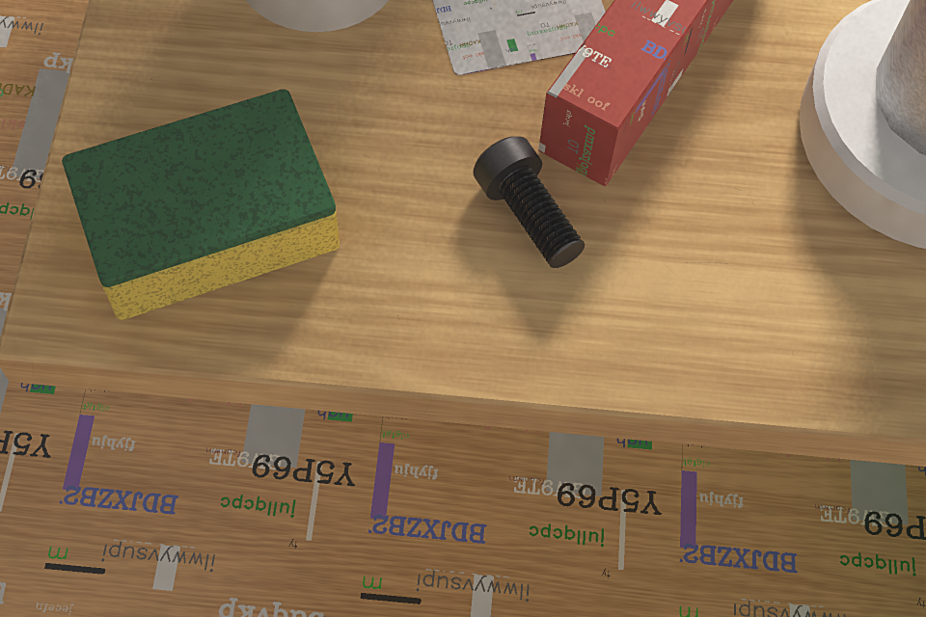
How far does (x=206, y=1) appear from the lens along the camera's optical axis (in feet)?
2.364

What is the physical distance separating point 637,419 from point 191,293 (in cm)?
21.2

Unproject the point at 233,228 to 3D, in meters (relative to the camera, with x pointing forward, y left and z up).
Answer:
(0.616, 0.102, 0.035)

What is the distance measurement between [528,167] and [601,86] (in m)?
0.051

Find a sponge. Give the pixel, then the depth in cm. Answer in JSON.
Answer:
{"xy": [202, 202], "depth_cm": 62.1}

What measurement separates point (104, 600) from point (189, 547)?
9.0 centimetres

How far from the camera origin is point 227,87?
2.287 feet

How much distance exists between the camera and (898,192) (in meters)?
0.639

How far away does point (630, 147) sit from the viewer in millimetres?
681

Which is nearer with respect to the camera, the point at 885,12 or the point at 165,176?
the point at 165,176

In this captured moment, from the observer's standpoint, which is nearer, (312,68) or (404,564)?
(312,68)

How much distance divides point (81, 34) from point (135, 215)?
0.474 ft

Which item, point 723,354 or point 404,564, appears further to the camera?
point 404,564

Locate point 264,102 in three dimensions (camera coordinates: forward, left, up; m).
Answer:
(0.646, 0.092, 0.096)

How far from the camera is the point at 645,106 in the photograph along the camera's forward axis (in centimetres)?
66.1

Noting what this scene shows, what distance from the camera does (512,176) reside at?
65.0 centimetres

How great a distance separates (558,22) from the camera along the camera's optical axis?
71.9cm

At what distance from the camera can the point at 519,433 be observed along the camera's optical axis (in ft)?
4.513
